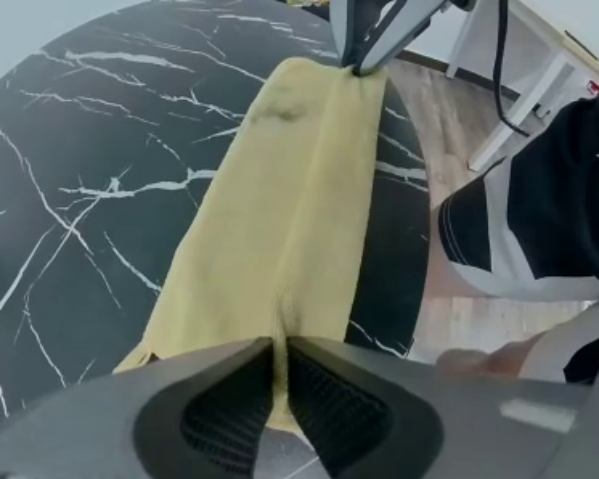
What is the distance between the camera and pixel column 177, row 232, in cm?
13.5
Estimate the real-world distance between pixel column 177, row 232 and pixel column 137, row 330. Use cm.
6.2
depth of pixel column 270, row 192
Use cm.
15.1
